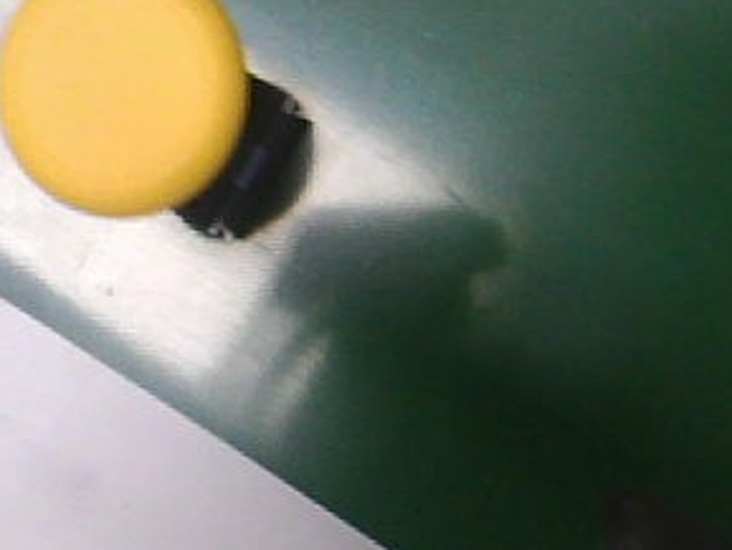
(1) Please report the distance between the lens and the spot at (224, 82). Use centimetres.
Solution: It's about 13.6cm away.
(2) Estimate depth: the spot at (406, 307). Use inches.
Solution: The depth is 9.4in.
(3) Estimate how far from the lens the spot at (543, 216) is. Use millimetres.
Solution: It's roughly 237mm from the lens.
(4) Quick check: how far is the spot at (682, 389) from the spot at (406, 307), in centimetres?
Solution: About 5.2cm, straight-line.
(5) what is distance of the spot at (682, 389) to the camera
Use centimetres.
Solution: Around 23.7cm.
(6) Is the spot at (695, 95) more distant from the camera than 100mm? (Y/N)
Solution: Y
